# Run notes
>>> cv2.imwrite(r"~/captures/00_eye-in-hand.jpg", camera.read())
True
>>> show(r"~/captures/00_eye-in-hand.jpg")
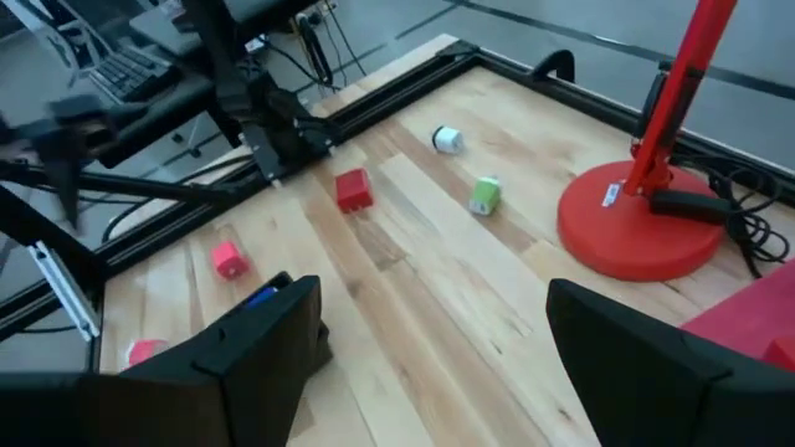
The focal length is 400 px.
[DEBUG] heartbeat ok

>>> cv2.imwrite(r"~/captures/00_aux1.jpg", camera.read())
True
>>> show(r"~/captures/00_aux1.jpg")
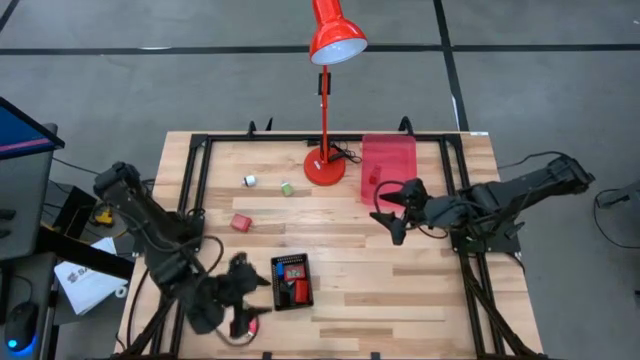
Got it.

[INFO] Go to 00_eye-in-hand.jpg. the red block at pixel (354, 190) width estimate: 0.046 m
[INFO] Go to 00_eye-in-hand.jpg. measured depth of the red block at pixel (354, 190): 0.554 m
